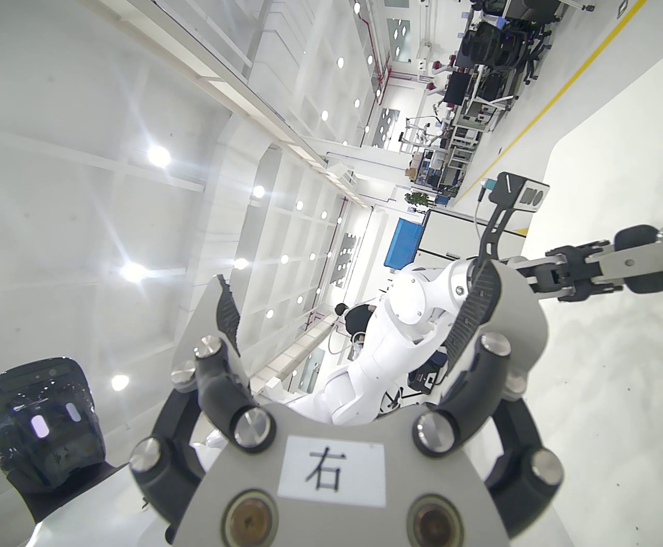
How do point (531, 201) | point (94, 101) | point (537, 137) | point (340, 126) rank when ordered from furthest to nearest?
point (340, 126) > point (537, 137) > point (94, 101) > point (531, 201)

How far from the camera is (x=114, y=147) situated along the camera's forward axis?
2.148 metres

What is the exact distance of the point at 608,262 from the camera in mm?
222

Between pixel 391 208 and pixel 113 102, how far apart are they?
5.372 m

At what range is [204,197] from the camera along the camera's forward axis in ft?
10.517

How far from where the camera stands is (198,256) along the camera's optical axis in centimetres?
324.0

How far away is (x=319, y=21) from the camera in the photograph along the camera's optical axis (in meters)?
3.837

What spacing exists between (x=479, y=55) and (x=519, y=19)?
64.3 centimetres

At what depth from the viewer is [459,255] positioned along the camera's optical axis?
2189 millimetres

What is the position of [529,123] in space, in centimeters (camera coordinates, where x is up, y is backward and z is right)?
(177.5, -305.8, 250.5)

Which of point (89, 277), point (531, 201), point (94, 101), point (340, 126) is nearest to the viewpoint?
point (531, 201)

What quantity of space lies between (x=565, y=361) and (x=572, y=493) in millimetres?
167

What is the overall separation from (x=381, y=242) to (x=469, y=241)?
411.8 cm

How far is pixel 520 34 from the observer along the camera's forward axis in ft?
10.620

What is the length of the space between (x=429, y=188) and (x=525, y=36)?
10.558ft

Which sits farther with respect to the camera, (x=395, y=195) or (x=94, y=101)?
(x=395, y=195)

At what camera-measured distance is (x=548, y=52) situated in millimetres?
2937

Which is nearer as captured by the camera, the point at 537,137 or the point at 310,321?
the point at 537,137

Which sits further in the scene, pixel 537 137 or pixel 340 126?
pixel 340 126

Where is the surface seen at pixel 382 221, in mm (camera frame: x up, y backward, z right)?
(972, -6201, 1185)

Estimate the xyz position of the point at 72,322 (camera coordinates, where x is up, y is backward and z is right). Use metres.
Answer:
(-0.624, -2.259, -2.646)

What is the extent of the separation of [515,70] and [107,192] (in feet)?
20.023

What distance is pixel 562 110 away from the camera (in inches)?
87.08
